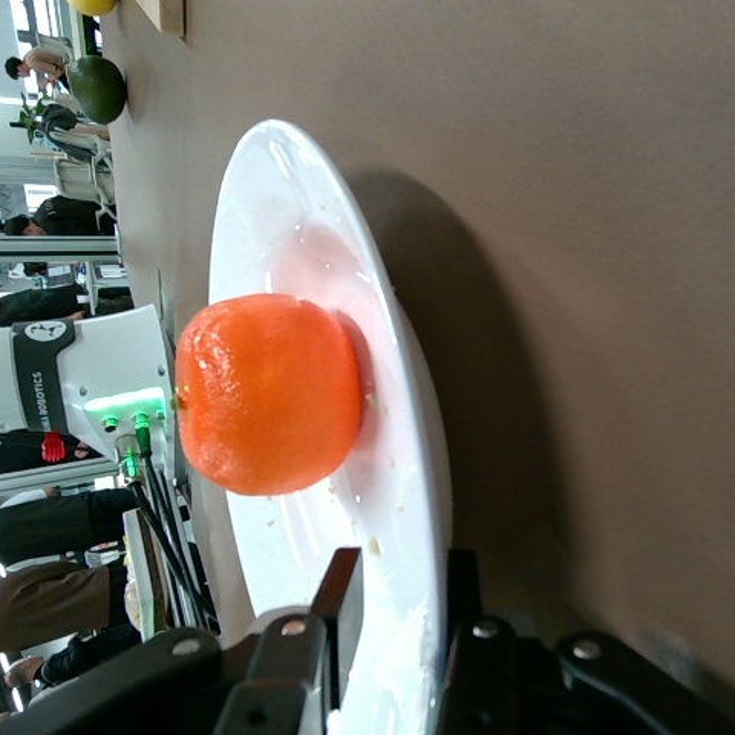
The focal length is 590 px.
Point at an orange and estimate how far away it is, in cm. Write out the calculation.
Location: (268, 401)
Endpoints: (268, 294), (268, 493)
Size in the image = 493 - 294 = 199 px
Physical size ≈ 6.2 cm
Depth = focal length * physical size / size in the image = 590 * 6.2 / 199 = 18.4 cm
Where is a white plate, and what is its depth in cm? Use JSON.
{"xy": [290, 230], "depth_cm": 21.0}
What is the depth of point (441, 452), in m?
0.14
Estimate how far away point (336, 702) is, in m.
0.13
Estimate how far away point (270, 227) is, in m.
0.22
